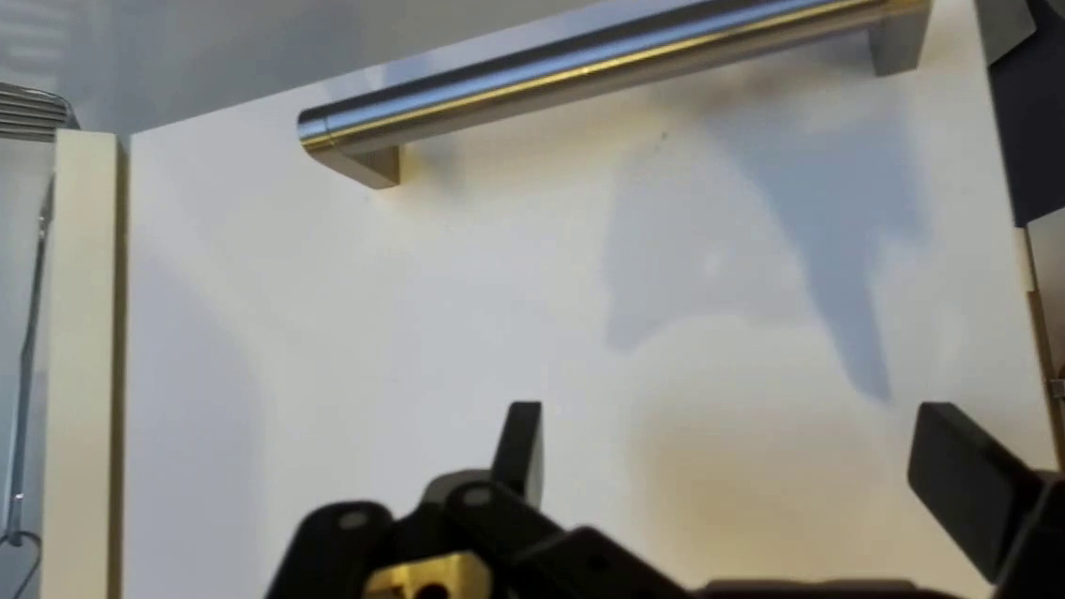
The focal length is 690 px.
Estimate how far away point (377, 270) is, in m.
0.235
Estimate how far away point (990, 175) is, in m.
0.184
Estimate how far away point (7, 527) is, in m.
0.509
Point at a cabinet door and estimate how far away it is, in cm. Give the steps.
Pixel: (494, 300)
Edges: (128, 379), (1024, 295)
Size in pixels = √((1024 − 128)² + (379 − 295)²) = 900 px
Physical size ≈ 29.6 cm
Depth = focal length × physical size ÷ size in pixels = 690 × 29.6 ÷ 900 = 22.7 cm
